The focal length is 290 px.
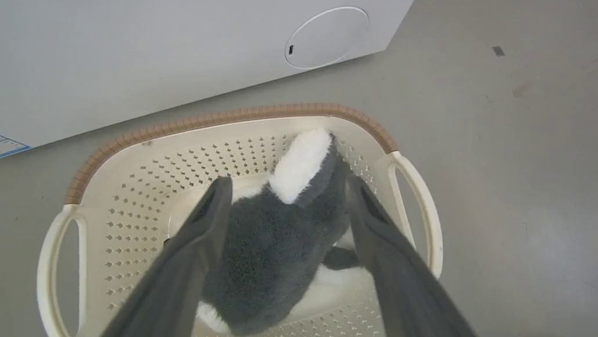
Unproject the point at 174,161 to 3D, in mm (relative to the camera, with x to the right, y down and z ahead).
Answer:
(-136, -7, 305)

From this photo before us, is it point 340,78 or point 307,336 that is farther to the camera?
point 340,78

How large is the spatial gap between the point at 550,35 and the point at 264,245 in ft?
2.096

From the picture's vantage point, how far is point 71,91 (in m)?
0.298

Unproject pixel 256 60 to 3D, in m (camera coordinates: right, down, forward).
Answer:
(-0.054, -0.135, 0.358)

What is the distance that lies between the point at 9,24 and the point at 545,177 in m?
0.653

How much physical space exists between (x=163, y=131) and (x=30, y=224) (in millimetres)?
291

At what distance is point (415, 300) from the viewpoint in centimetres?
6.1

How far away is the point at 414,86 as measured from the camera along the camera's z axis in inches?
18.16

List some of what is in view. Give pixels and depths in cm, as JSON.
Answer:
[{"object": "basket", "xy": [216, 120], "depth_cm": 26.3}, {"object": "plush toy", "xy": [273, 251], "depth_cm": 25.3}]

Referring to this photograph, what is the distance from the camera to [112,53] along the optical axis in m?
0.269

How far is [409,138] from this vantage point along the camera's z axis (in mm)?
435

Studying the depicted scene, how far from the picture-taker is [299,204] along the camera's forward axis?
0.932ft

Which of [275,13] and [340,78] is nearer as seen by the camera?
[275,13]

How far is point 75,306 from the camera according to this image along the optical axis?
0.349 metres

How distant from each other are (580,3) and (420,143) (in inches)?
19.24

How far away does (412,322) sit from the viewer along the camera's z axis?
0.058 metres

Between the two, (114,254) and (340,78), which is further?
(340,78)
